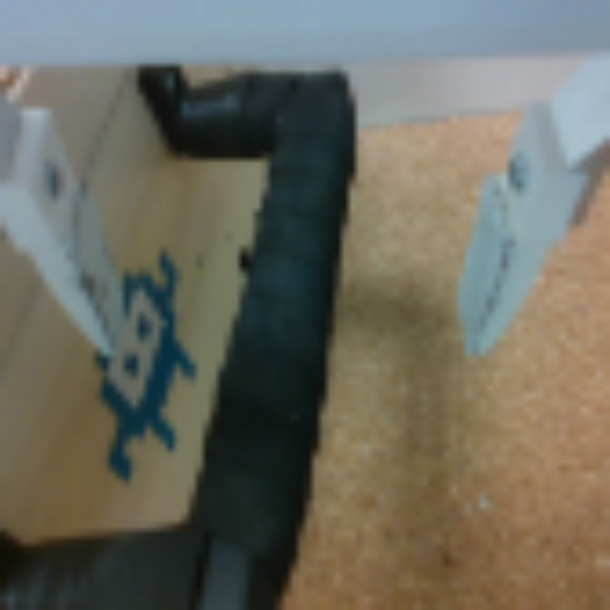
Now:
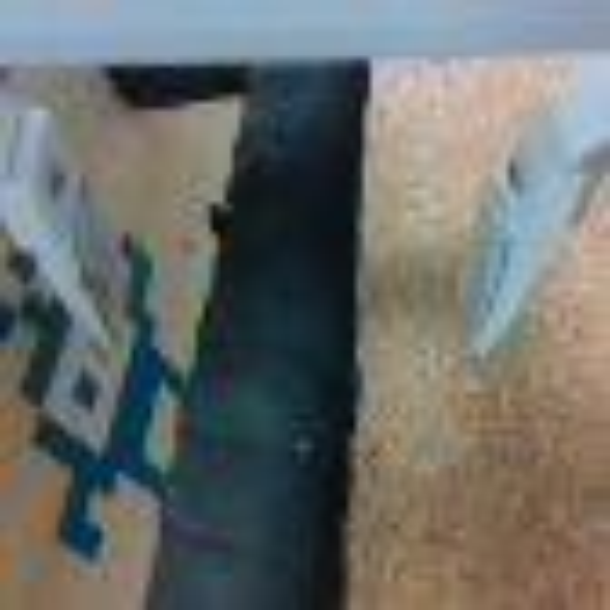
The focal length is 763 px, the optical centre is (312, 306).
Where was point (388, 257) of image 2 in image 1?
[352, 282]
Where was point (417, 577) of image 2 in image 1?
[345, 527]
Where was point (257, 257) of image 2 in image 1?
[271, 296]
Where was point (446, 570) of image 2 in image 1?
[367, 524]
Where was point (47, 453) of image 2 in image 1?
[106, 405]
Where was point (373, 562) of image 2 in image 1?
[314, 514]
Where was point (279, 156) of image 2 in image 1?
[290, 228]
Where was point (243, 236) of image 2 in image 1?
[262, 280]
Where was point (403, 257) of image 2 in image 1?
[363, 283]
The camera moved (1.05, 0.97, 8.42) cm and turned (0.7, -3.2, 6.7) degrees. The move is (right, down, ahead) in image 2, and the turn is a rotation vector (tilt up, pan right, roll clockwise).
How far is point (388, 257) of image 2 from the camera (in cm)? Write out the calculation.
In image 1: (352, 282)
Lens distortion: small
With the camera's turn undone = (352, 282) rotated by (-0.7, 3.2, -6.7) degrees = (392, 284)
Shift in y = 284 − 257 = 27 px
Pixels from centre = 284 − 306 = -22 px
Depth = (focal length × move down − pixels from centre × move ahead) / shift = (763 × 0.97 − (-22) × 8.42) / 27 = (740.11 − (-185.24)) / 27 = 925.35 / 27 = 34.3 cm
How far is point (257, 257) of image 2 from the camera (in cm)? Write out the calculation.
In image 1: (271, 296)
Lens distortion: small
With the camera's turn undone = (271, 296) rotated by (-0.7, 3.2, -6.7) degrees = (313, 308)
Shift in x = 313 − 257 = 56 px
Pixels from centre = 313 − 312 = 1 px
Depth = (focal length × move right − pixels from centre × move ahead) / shift = (763 × 1.05 − 1 × 8.42) / 56 = (801.15 − 8.42) / 56 = 792.73 / 56 = 14.2 cm
